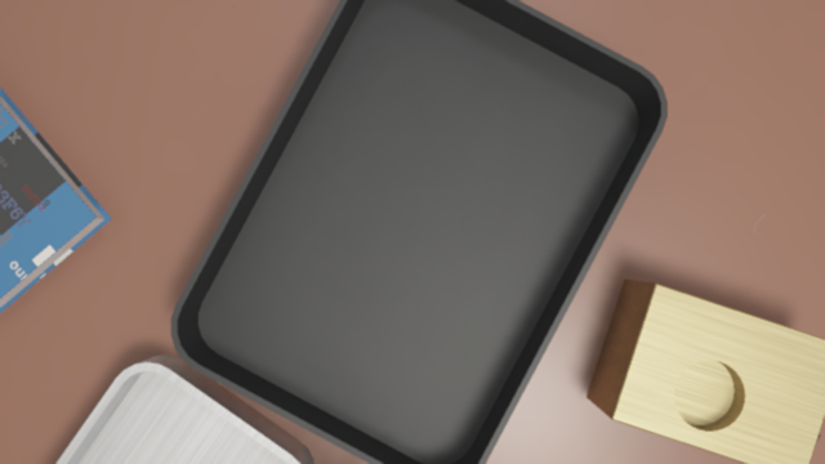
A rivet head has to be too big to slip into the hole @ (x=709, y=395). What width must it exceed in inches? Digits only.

0.9

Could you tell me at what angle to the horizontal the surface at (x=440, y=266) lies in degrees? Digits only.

0

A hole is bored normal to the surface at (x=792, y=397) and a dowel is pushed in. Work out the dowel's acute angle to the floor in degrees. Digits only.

90

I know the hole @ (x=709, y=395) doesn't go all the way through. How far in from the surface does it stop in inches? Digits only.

0.4

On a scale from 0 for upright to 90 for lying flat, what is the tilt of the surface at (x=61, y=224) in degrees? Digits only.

90

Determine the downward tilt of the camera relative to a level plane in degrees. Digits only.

89

